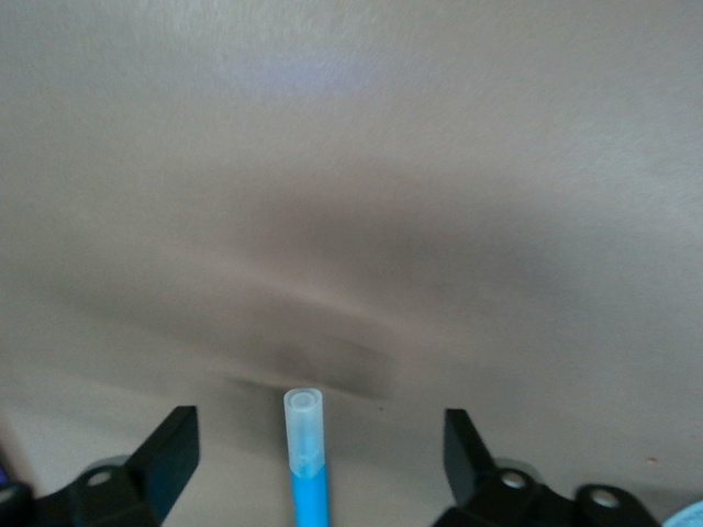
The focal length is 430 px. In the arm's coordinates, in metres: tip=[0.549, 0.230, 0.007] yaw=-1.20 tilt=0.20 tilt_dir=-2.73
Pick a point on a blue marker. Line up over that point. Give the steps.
Blue marker: pixel (301, 401)
Going straight down, the gripper lands at: (327, 399)
Offset right in the picture ≈ -0.010 m
Offset up in the picture ≈ 0.001 m
Picture right, in the arm's axes = (cos(yaw), sin(yaw)) = (cos(-1.20), sin(-1.20)) = (0.362, -0.932)
Picture up, in the arm's axes = (-sin(yaw), cos(yaw)) = (0.932, 0.362)
Move = offset right × picture right + offset up × picture up = -0.010 × (0.362, -0.932) + 0.001 × (0.932, 0.362) = (-0.003, 0.010) m
Target = tip + move = (0.549, 0.230) + (-0.003, 0.010) = (0.546, 0.240) m
Distance to move = √((-0.003)² + 0.010²) = 0.010 m
Lined up before the move (within 0.02 m)? 0.010 < 0.02, so yes
